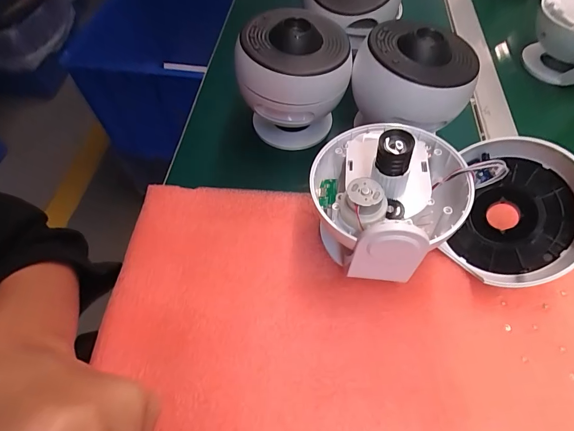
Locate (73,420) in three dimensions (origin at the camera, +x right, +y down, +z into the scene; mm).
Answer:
(-68, 65, 112)

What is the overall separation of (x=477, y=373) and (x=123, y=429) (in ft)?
0.81

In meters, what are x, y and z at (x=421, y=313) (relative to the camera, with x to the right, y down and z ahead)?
(0.111, 0.081, 0.285)

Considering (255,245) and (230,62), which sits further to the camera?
(230,62)

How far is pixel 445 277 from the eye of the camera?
30.0 centimetres

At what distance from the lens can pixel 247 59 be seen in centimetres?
31.3

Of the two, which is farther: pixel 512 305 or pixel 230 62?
pixel 230 62

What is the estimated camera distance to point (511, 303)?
0.29 metres

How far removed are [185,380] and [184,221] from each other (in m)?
0.14

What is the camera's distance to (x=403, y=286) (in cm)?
29.4

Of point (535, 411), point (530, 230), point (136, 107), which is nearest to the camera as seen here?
point (535, 411)

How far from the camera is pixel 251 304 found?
296 millimetres

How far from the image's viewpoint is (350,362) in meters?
0.27

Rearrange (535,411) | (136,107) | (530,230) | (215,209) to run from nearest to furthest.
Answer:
(535,411)
(530,230)
(215,209)
(136,107)

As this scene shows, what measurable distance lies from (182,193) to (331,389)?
22.4 cm

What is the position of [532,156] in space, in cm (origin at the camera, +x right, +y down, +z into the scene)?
(20.1, -4.9, 28.3)

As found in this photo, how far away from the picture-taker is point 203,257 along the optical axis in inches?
12.53

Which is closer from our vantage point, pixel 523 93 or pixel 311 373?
pixel 311 373

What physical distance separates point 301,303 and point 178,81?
24.28 inches

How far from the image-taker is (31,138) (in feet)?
4.89

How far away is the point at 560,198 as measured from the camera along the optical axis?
0.28 m

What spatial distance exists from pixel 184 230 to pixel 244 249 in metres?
0.06

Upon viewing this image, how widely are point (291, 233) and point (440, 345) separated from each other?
0.501 ft
